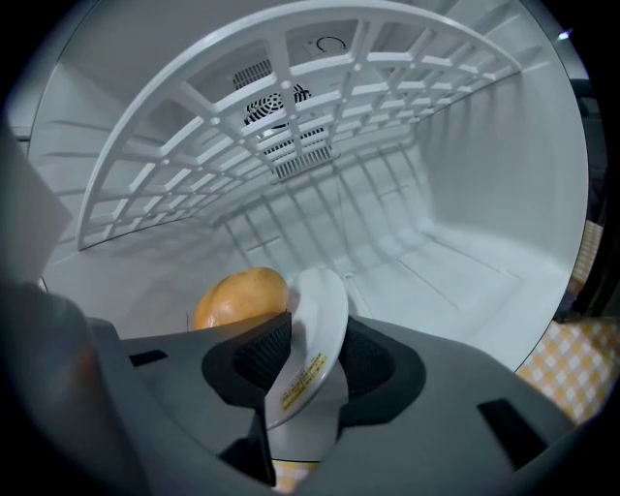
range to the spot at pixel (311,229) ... 21.2 centimetres
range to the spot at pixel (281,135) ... 9.8 centimetres
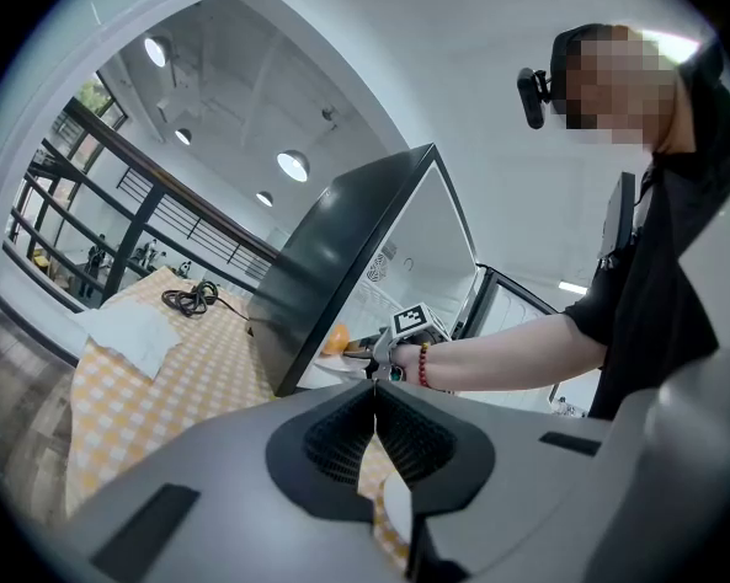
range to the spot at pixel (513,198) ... 227.8 centimetres
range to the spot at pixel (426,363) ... 24.6 centimetres
